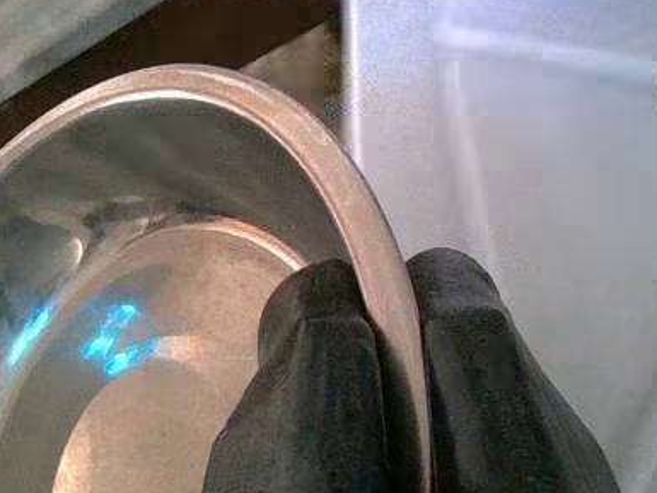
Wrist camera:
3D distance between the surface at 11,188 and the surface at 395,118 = 91 mm
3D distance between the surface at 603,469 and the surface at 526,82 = 110 mm
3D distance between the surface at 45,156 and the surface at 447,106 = 92 mm
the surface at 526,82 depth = 155 mm
